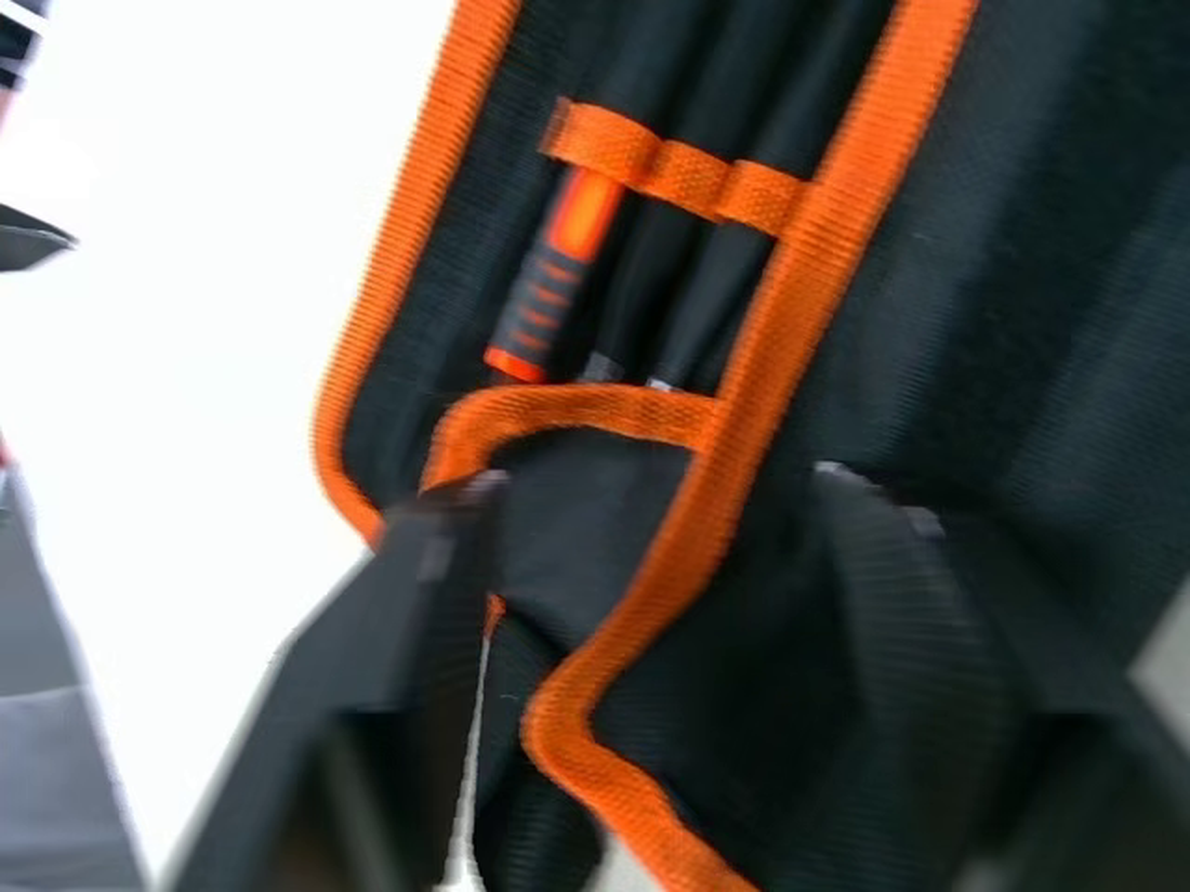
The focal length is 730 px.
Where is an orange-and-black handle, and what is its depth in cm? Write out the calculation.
Position in the image: (571, 233)
Edges: (509, 377), (596, 172)
Span in the image = sqrt((596 - 509)**2 + (377 - 172)**2) = 223 px
Physical span ~ 3.8 cm
Depth = focal length * physical span / span in the image = 730 * 3.8 / 223 = 12.4 cm
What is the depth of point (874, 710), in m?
0.076
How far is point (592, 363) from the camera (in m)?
0.125
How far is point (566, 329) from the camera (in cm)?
12.6
